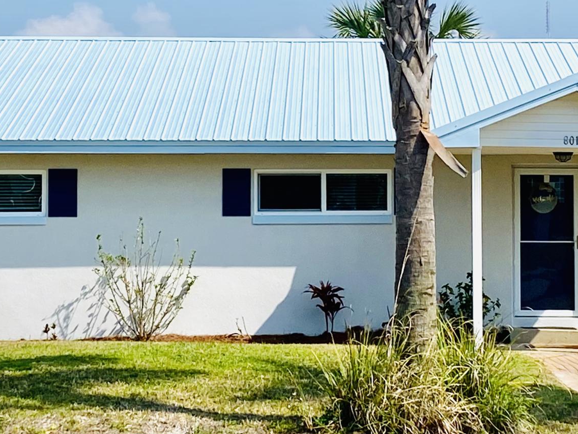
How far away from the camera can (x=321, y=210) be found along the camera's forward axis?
17.4 metres

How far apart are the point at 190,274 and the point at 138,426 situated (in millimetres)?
6739

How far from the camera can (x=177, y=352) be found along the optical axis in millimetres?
14626

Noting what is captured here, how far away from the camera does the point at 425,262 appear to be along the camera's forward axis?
10111 millimetres

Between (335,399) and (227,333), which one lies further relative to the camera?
(227,333)

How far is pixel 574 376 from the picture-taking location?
1383 cm

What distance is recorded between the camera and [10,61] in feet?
64.7

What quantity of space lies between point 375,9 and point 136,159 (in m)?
11.5

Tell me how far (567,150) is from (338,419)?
7.06 m

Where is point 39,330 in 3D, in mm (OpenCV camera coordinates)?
(-3425, 1539, 17278)

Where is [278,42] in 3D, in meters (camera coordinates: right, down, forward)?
(-0.18, -2.91, 20.52)

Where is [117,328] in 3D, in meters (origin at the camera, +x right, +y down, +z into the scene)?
(-2.36, 1.52, 17.32)

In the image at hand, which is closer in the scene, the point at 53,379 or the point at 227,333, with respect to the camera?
the point at 53,379

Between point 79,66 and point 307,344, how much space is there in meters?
6.01

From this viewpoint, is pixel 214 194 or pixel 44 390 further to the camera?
pixel 214 194

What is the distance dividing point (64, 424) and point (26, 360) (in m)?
3.77

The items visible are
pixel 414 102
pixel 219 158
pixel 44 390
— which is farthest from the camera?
pixel 219 158

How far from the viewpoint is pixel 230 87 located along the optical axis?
61.4 ft

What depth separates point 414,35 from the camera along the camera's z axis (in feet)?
33.1

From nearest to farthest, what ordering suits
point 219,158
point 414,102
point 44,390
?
1. point 414,102
2. point 44,390
3. point 219,158

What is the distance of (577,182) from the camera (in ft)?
57.8

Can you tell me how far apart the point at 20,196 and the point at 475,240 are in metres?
6.40

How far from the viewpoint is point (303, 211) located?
1742cm
